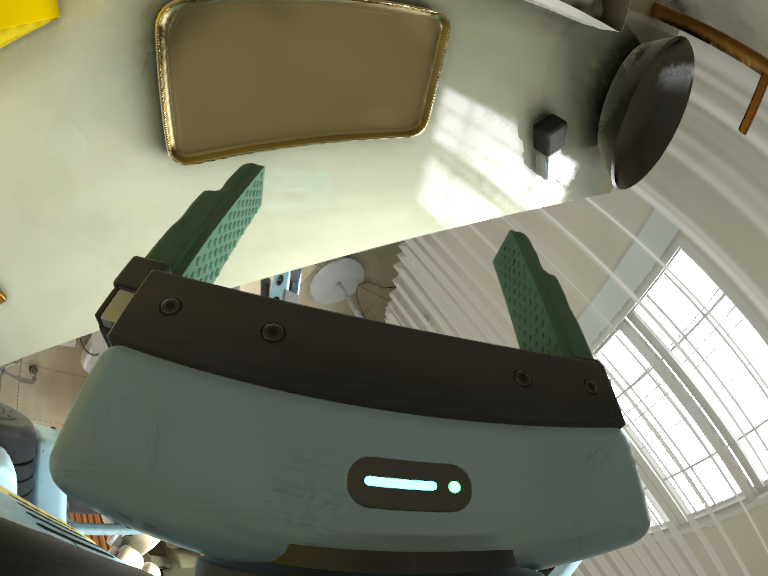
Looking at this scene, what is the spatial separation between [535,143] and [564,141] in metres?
0.048

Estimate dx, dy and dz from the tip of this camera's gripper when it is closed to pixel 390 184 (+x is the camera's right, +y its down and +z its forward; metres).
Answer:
(0.006, -0.091, 0.254)

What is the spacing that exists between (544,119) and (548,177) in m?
0.104

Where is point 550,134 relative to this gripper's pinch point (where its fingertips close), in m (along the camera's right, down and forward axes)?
(0.237, -0.188, 0.278)

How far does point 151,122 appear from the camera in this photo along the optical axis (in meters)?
0.216

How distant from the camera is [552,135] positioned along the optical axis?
16.93 inches

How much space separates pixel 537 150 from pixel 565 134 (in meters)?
0.053

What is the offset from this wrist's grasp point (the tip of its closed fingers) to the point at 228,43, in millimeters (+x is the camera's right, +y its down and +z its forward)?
(-121, -156, 54)

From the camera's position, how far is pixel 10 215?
175mm

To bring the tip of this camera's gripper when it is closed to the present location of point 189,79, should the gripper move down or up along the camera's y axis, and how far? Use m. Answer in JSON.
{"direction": "up", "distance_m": 0.130}

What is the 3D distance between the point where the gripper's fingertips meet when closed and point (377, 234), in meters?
0.308

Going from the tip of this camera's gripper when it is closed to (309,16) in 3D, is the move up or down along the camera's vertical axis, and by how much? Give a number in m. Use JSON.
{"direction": "up", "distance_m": 0.187}

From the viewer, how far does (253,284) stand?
163.9 cm

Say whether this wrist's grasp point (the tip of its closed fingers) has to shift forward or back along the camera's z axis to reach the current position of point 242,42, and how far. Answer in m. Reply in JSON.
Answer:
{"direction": "forward", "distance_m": 0.060}

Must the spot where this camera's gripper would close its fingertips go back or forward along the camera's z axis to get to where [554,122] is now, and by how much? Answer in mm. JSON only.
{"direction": "forward", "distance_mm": 282}

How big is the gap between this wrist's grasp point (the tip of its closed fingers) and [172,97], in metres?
0.213

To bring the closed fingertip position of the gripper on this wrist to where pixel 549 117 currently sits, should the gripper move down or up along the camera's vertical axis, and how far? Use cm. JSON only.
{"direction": "up", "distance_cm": 22.3}

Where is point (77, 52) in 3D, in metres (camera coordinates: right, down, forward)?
(-0.222, -0.171, 0.140)

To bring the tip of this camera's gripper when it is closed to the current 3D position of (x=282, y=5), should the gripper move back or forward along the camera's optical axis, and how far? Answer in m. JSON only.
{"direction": "forward", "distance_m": 0.052}

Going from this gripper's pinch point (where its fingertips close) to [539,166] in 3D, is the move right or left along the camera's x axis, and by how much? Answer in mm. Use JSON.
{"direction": "right", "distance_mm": 252}
